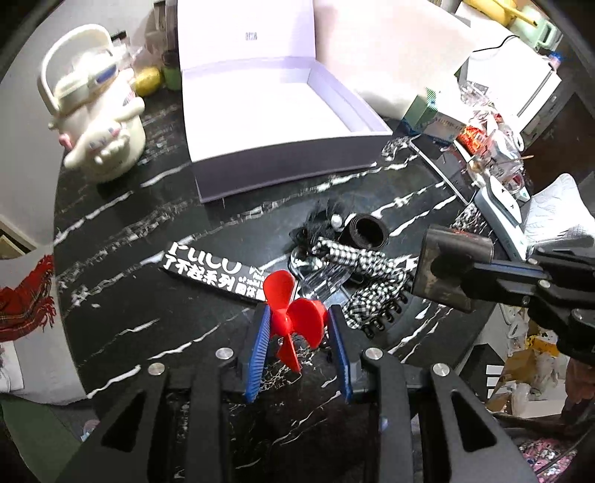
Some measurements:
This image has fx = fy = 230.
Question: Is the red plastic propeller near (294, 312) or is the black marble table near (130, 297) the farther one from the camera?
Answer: The black marble table lies farther out.

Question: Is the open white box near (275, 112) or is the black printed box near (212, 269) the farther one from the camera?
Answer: The open white box lies farther out.

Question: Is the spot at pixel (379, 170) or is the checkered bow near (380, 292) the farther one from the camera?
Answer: The spot at pixel (379, 170) lies farther out.

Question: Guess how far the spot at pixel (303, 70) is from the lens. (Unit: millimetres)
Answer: I'd estimate 307 millimetres.

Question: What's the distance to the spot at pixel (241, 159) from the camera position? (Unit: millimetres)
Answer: Roughly 188 millimetres.

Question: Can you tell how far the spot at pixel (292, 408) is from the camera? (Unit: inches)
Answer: I'd estimate 6 inches.

